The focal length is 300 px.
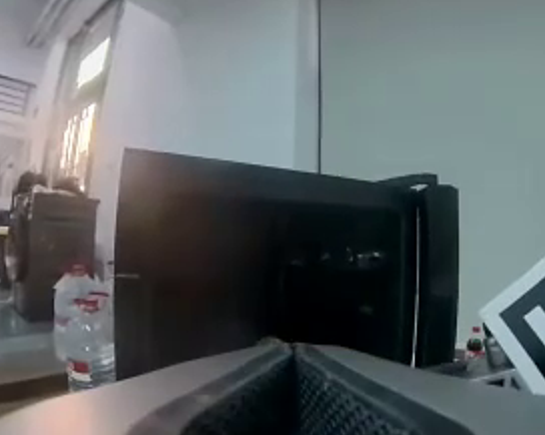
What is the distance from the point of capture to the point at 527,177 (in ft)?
3.620

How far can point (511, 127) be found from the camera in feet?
3.753

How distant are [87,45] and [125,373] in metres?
7.264

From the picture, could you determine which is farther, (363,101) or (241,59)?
(241,59)

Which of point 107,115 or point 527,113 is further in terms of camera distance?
point 107,115

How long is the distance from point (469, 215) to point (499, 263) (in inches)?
10.36

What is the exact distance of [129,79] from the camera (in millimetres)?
2814

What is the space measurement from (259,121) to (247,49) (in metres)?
0.571

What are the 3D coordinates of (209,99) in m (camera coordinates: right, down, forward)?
(-0.442, -0.811, 1.987)

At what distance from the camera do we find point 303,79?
1.624 m

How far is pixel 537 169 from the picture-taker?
1.075 metres

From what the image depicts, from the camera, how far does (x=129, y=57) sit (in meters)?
2.903

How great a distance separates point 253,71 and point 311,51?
0.383 meters

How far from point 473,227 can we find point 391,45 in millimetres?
1103

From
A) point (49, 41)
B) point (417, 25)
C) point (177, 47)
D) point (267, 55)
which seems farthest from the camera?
point (49, 41)

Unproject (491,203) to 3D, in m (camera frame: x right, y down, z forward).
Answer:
(1.006, -0.054, 1.200)

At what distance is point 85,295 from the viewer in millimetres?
1504

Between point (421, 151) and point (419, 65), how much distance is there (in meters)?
0.490

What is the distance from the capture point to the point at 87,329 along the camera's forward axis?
1386 millimetres

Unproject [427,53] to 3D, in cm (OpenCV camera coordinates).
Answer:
(83.3, -88.6, 138.4)

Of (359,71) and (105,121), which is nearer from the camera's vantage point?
(359,71)

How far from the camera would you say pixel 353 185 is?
0.385 metres

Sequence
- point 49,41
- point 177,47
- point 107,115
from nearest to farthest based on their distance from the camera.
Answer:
point 177,47 < point 107,115 < point 49,41
